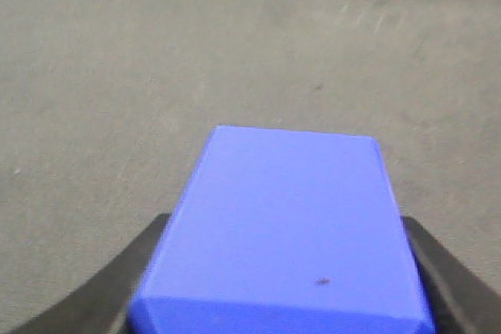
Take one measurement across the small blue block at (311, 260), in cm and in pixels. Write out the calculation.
Actual size ≈ 4.6 cm
Opposite edges: (150, 260), (415, 260)
Apparent size = 415 - 150 = 265 px
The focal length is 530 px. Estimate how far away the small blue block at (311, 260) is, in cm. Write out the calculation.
Distance = focal length * actual size / apparent size = 530 * 4.6 / 265 = 9.2 cm
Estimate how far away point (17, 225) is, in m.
0.398
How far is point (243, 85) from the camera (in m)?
0.474
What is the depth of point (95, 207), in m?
0.405
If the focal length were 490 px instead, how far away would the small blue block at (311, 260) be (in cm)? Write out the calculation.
Distance = focal length * actual size / apparent size = 490 * 4.6 / 265 = 8.5 cm
